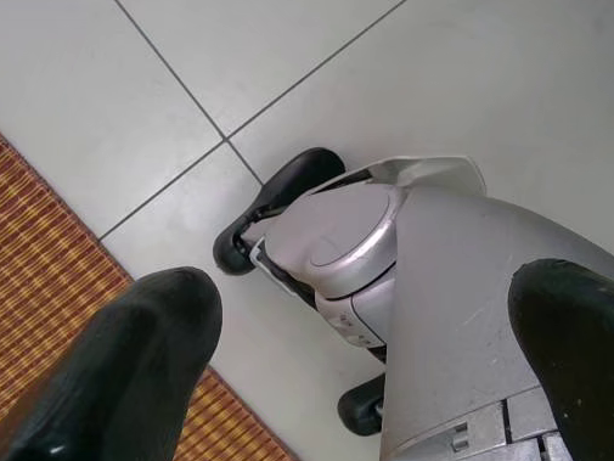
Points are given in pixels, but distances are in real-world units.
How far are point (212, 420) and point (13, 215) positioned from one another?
349 mm

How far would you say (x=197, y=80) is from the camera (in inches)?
23.52

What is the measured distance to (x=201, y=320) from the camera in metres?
0.093

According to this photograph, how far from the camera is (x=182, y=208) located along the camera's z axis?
61.9 cm

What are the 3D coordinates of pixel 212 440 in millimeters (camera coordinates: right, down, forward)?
(-124, 275, 635)

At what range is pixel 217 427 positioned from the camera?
0.634 metres

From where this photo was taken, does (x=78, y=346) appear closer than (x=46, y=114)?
Yes

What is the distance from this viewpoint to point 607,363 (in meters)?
0.070

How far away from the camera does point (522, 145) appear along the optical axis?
64.4 cm

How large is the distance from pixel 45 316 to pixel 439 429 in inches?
23.67

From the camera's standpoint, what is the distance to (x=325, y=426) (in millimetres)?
659

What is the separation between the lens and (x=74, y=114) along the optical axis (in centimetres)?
59.4

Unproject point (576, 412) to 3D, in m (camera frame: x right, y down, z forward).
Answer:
(0.045, 0.031, 0.079)

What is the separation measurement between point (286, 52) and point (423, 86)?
0.575 feet

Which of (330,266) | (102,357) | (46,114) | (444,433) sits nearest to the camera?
(102,357)

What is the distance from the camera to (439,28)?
2.005 ft

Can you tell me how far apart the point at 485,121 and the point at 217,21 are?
35.5cm

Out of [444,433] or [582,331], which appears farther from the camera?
[444,433]

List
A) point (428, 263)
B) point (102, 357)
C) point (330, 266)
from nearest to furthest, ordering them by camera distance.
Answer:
point (102, 357) → point (428, 263) → point (330, 266)

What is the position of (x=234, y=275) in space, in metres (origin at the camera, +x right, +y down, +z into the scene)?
(-0.092, 0.057, 0.624)

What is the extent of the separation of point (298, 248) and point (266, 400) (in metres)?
0.390

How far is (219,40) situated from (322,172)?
7.74 inches

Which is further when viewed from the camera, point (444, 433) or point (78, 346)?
point (444, 433)
